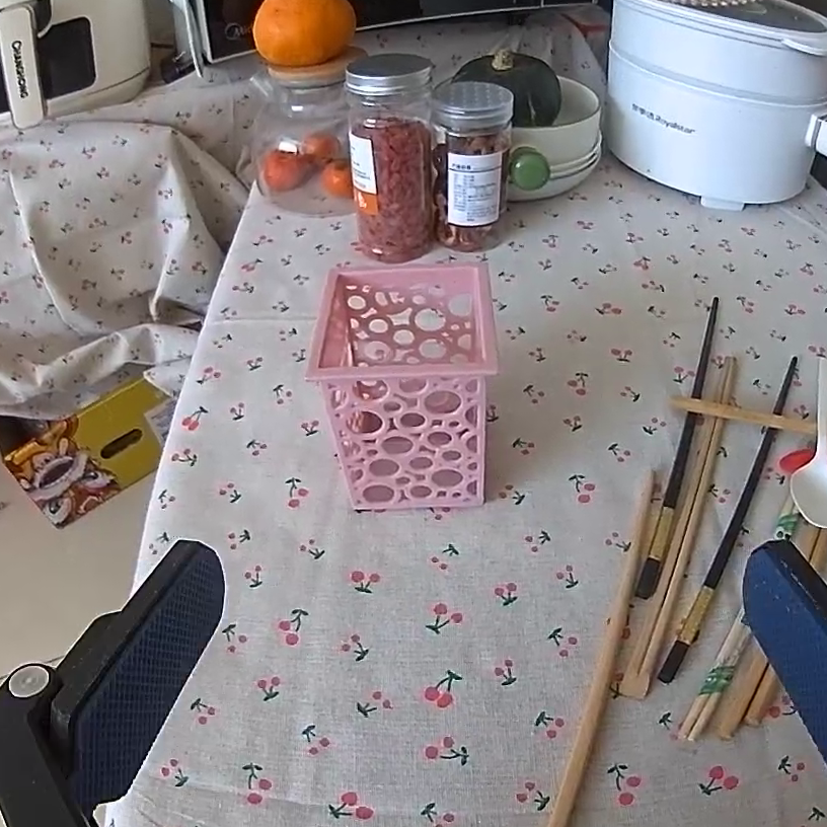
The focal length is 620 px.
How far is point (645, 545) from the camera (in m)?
0.295
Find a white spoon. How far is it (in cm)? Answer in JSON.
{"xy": [818, 487], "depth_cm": 30.2}
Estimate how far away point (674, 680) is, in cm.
24.4
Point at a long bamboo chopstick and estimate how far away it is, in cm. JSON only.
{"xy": [598, 688], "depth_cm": 23.9}
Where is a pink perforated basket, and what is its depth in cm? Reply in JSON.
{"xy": [418, 423], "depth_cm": 27.0}
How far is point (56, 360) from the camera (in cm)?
55.1
